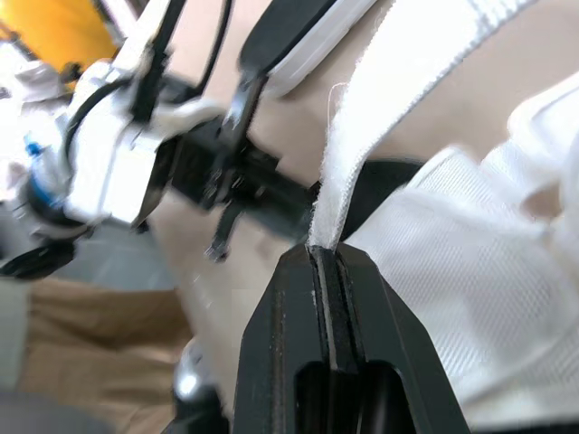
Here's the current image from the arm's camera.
(1) Going by depth from the camera, is pixel [263, 331] the nearer one relative to pixel [120, 120]?
Solution: yes
(2) Going by depth from the camera, is pixel [408, 358] the nearer one relative to pixel [487, 280]?
Solution: yes
(3) Going by depth from the camera, is pixel [223, 306] the nearer one relative to pixel [270, 158]?
Solution: no
(4) What's the distance to pixel [270, 23] from the camera position?
Solution: ~29.0 cm
(5) how far pixel [487, 280] from pixel [270, 23]
Solution: ~26.9 cm
(6) How far apart are pixel [120, 120] and pixel [263, 331] in real space, point to point?
Solution: ~12.3 cm
